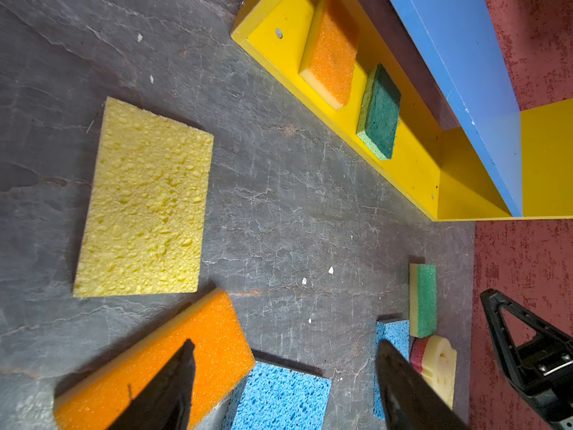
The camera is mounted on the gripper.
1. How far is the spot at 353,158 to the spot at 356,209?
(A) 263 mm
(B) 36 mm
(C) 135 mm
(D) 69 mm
D
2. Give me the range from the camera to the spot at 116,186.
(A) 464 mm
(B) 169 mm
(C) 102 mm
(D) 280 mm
B
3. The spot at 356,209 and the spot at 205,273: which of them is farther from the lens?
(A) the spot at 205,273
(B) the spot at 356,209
B
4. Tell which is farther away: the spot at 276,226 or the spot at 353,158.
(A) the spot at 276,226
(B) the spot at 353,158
B
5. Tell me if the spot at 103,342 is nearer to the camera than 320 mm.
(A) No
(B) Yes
B
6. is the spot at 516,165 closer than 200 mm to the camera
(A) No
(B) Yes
A
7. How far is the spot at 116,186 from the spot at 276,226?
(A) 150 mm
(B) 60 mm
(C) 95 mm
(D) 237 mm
A
